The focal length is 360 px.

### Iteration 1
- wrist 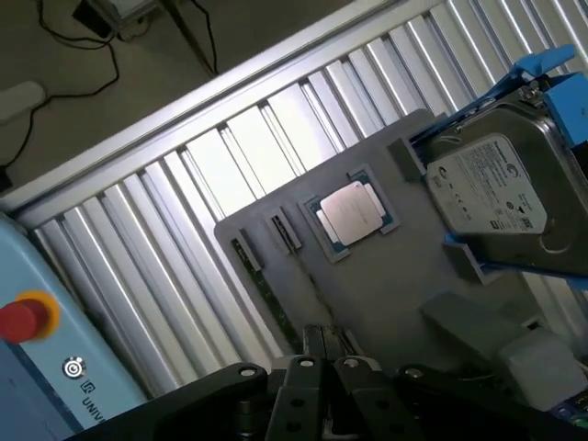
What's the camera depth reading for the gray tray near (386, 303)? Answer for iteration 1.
It's roughly 30.2 centimeters from the lens.
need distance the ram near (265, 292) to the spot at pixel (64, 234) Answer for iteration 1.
Roughly 18.3 centimeters.

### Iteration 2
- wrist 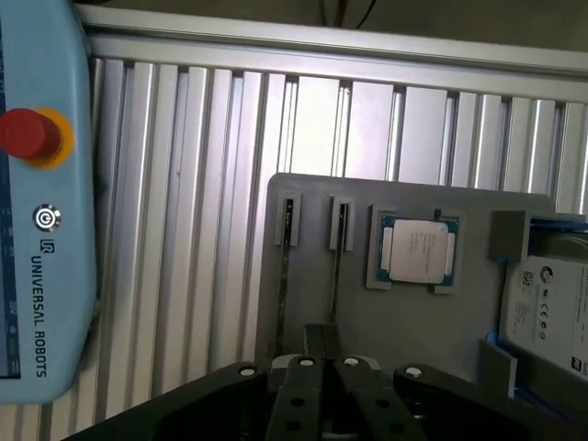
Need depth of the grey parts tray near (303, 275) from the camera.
Roughly 25.9 centimeters.
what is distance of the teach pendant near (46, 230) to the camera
22.7 centimeters, roughly.
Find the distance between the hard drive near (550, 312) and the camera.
20.7 centimeters from the camera.
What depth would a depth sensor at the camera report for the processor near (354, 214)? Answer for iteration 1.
28.7 centimeters, roughly.
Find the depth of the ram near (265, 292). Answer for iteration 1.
Roughly 29.0 centimeters.

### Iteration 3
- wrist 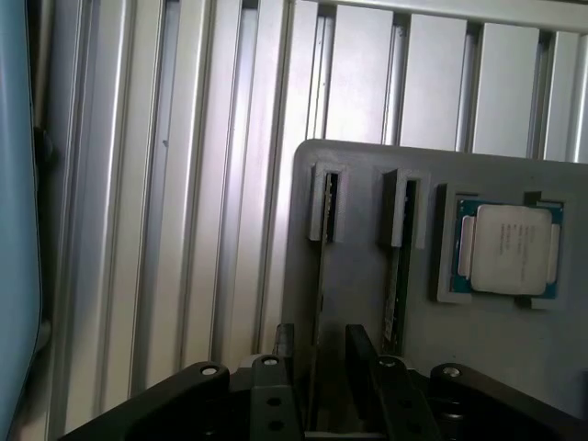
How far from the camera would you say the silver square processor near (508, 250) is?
Depth: 17.1 centimeters.

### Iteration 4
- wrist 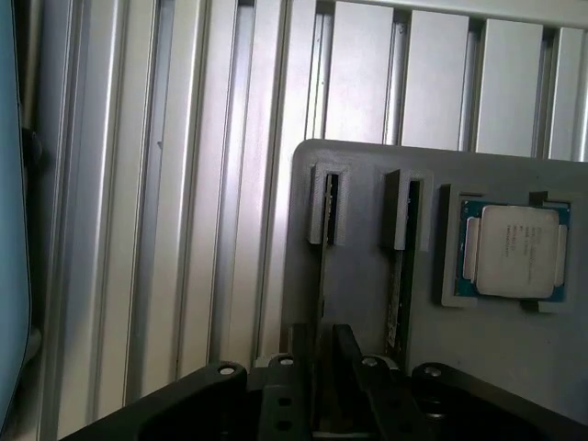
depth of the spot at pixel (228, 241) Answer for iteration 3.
Around 19.1 centimeters.
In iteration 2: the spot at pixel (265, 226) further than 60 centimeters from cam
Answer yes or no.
No.
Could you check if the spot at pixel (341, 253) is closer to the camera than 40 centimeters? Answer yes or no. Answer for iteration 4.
Yes.
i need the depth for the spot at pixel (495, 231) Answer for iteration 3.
17.1 centimeters, roughly.
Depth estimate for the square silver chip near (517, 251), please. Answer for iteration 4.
It's about 16.6 centimeters away.
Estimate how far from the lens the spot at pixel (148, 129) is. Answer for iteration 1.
I'd say 30.6 centimeters.
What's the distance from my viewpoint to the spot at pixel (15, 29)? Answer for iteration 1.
Approximately 119.0 centimeters.
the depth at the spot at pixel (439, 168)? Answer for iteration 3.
Roughly 18.4 centimeters.
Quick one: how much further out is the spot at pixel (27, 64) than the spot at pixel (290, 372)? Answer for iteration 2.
The spot at pixel (27, 64) sits 11.9 centimeters further back.
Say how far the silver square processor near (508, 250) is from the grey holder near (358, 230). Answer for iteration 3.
I get 7.1 centimeters.
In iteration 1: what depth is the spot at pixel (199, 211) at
The spot at pixel (199, 211) sits about 31.0 centimeters away.
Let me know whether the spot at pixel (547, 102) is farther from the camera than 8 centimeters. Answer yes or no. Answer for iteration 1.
Yes.
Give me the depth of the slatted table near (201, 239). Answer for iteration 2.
The slatted table near (201, 239) sits about 26.8 centimeters away.
